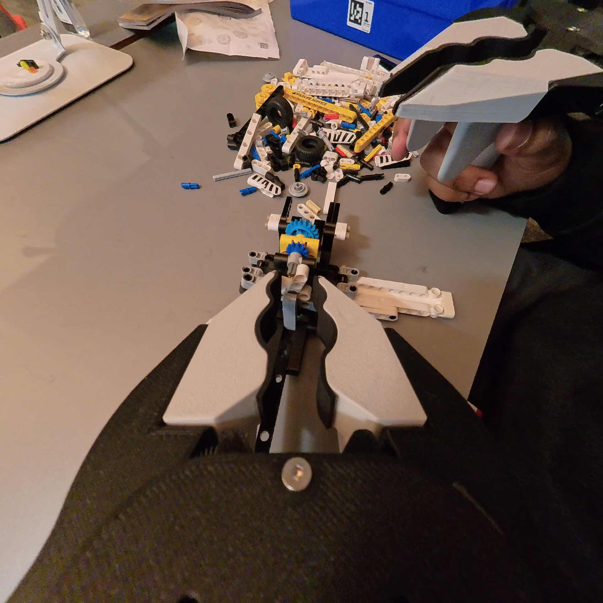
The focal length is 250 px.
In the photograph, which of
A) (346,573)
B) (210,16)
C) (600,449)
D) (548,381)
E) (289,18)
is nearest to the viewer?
(346,573)

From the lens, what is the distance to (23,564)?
135 mm

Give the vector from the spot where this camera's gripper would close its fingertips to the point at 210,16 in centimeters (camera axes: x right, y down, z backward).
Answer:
(-13.3, -40.2, -21.7)

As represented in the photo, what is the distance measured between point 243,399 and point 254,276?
0.350 feet

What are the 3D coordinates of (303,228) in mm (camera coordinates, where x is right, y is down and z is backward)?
(1, -44, -153)

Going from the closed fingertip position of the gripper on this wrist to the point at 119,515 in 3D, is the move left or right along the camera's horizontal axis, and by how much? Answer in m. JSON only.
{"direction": "left", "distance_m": 0.032}

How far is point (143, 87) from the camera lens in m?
0.332

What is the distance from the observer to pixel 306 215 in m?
0.237

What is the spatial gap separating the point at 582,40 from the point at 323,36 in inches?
15.60

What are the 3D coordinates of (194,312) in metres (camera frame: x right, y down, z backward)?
(-0.084, 0.009, -0.198)

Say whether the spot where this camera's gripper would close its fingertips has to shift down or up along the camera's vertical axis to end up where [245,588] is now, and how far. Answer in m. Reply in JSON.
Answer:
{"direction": "down", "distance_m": 0.057}

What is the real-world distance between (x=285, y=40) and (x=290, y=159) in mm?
277

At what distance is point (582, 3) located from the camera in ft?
0.488

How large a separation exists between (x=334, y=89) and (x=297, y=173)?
0.136m

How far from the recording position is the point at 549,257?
0.991 ft

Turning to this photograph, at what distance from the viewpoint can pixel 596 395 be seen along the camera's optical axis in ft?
0.523

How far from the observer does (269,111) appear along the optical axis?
0.280 meters

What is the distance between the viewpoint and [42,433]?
0.162 m

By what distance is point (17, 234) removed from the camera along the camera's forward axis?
0.752ft

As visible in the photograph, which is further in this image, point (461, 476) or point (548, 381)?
point (548, 381)

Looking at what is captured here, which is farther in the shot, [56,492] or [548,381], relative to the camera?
[548,381]

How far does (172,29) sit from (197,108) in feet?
0.729

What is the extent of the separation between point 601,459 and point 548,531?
0.053 meters

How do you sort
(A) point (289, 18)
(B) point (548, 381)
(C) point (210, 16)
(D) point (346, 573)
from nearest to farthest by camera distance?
1. (D) point (346, 573)
2. (B) point (548, 381)
3. (C) point (210, 16)
4. (A) point (289, 18)

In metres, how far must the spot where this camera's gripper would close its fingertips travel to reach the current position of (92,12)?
0.646

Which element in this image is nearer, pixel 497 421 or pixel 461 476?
pixel 461 476

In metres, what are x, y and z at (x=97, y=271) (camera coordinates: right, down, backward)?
(-0.172, -0.025, -0.213)
